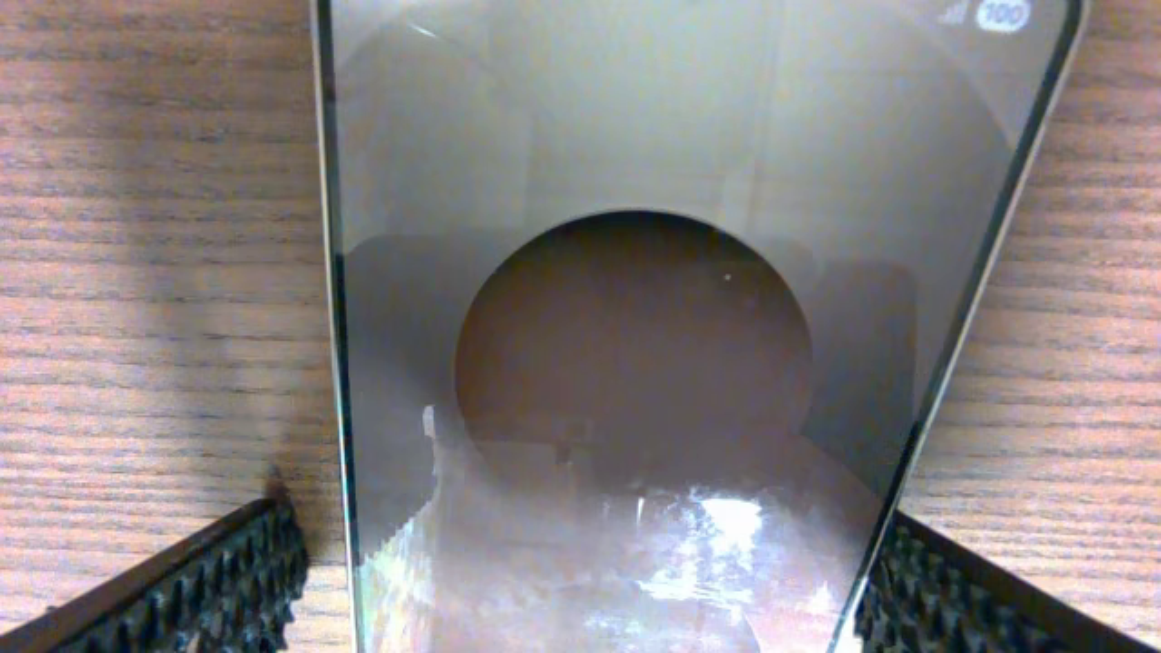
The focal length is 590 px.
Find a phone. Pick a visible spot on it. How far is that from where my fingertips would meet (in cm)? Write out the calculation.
Where the fingertips would meet: pixel (579, 536), depth ≈ 9.5 cm
Phone: pixel (672, 193), depth ≈ 7.1 cm
Forward = object depth − fingertip depth = 7.1 − 9.5 = -2.4 cm
Right of the fingertips ≈ 1.1 cm
Down from the fingertips ≈ -5.0 cm
Total distance = √(forward² + right² + down²) = √((-2.4)² + 1.1² + (-5.0)²) = 5.7 cm
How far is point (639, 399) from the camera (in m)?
0.082
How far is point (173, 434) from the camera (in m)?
0.089
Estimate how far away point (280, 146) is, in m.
0.073
